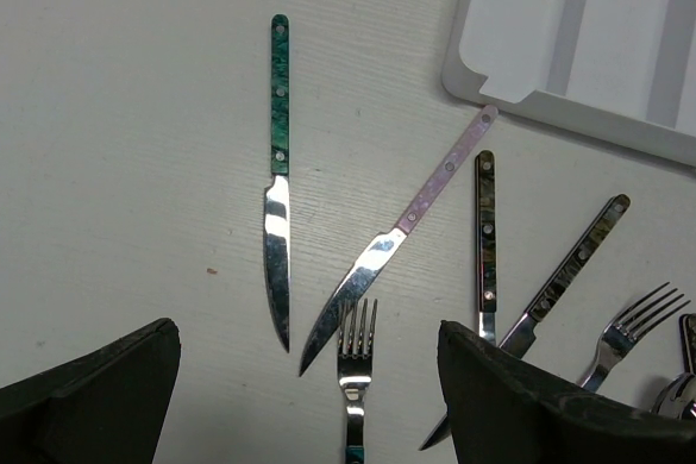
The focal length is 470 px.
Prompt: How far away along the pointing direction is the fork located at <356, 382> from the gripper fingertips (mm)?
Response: 64 millimeters more.

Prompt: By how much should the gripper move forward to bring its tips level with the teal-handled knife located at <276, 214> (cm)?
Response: Close to 15.5 centimeters.

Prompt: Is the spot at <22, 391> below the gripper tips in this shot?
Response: Yes.

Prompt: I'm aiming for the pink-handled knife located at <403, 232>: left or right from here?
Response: Right, no doubt.

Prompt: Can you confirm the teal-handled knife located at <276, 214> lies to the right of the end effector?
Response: no

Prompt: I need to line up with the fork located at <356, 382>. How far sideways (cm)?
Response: Something like 2.7 centimeters right.

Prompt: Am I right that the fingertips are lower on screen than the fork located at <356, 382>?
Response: No.

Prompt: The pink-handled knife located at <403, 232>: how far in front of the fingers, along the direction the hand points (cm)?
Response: 15.0 centimeters in the pointing direction.

